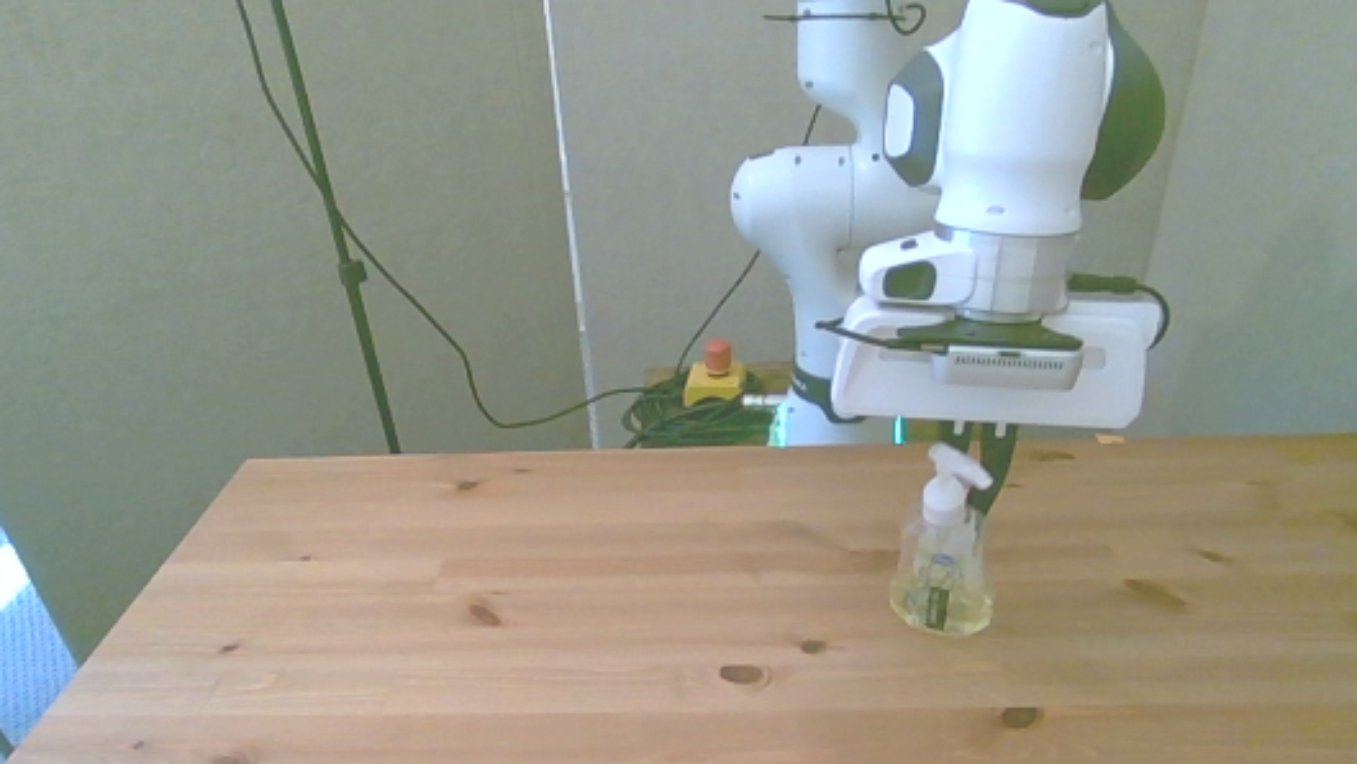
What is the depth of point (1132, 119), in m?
0.642
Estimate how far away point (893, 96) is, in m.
0.650
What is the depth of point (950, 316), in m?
0.634
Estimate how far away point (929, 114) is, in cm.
61.5
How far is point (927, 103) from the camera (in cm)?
61.4
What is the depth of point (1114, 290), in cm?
62.9
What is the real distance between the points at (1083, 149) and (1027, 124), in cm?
4.1
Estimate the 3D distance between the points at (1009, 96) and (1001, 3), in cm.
4.9
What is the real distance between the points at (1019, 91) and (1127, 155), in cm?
14.2
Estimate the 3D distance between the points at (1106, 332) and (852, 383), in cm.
15.7
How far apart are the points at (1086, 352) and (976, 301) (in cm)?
8.7
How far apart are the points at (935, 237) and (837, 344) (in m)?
0.087
